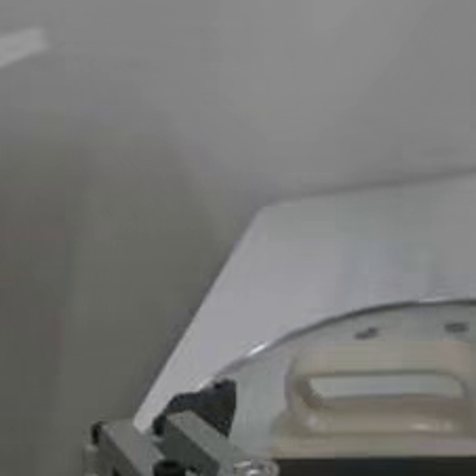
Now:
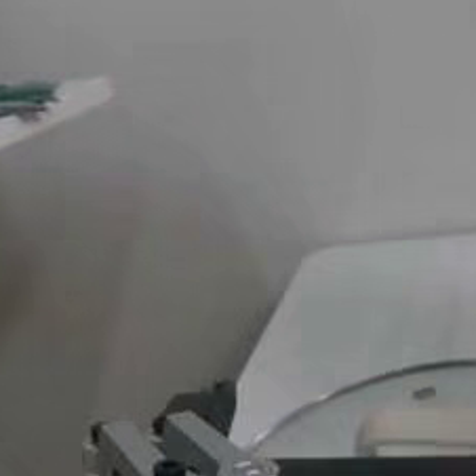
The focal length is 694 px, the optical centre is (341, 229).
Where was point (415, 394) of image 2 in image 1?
[359, 335]
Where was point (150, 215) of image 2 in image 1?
[100, 176]
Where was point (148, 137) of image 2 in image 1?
[93, 95]
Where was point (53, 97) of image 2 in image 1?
out of view
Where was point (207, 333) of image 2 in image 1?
[165, 295]
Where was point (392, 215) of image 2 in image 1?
[346, 166]
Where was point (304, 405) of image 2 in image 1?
[249, 353]
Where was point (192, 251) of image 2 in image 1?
[145, 211]
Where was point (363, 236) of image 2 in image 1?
[317, 189]
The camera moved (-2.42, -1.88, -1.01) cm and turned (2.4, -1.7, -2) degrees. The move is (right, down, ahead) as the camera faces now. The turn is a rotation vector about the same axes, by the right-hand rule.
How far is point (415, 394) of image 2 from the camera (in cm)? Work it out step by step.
Same point in image 1: (359, 335)
Lens distortion: small
Corrected for the turn = (359, 335) rotated by (-2.4, 1.7, 2) degrees = (376, 366)
Shift in x = 376 - 415 = -39 px
Pixels from centre = 376 - 341 = 35 px
Depth = (focal length × move right - pixels from centre × move ahead) / shift = (694 × (-2.42) - 35 × (-1.01)) / (-39) = (-1679.48 - (-35.35)) / (-39) = -1644.13 / (-39) = 42.2 cm
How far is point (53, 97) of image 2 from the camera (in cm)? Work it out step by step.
Same point in image 1: out of view, so can't triangulate
Depth ≈ 48.4 cm
